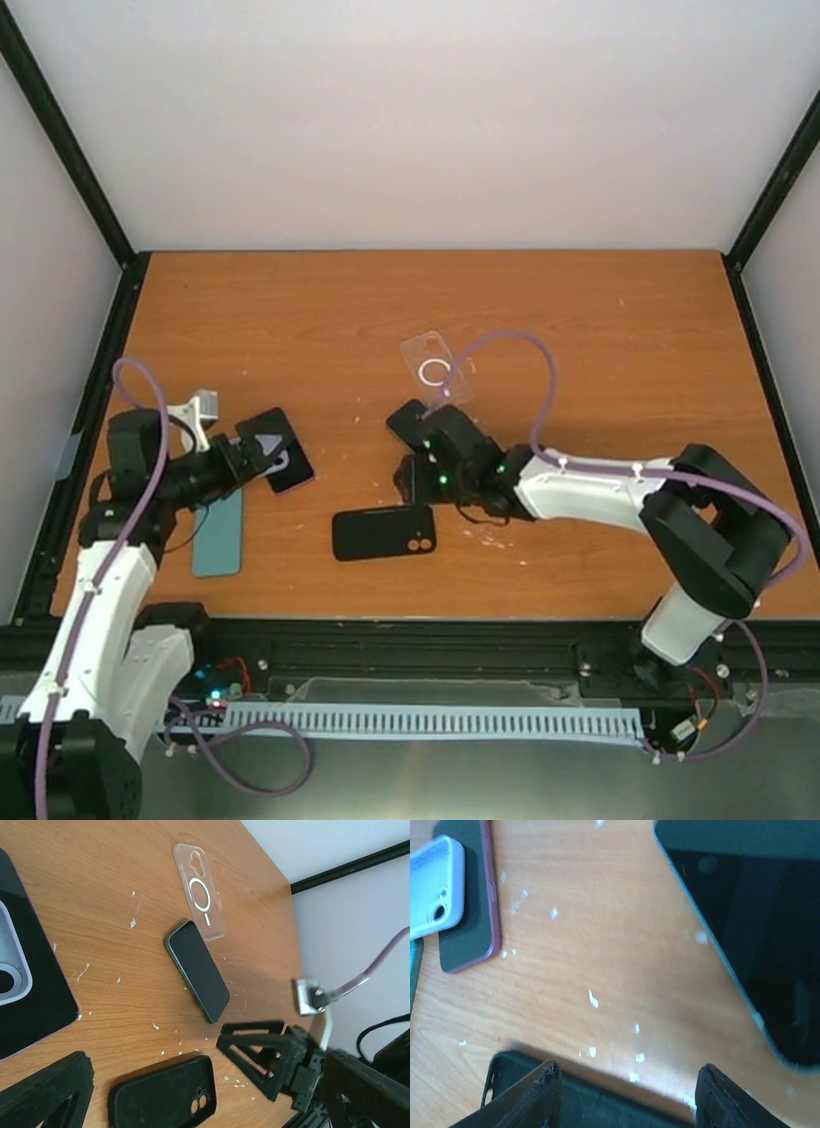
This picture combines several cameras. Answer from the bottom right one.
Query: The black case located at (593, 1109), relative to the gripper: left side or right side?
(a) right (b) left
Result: (b)
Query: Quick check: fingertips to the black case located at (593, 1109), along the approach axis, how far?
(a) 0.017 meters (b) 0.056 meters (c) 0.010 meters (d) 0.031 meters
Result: (d)
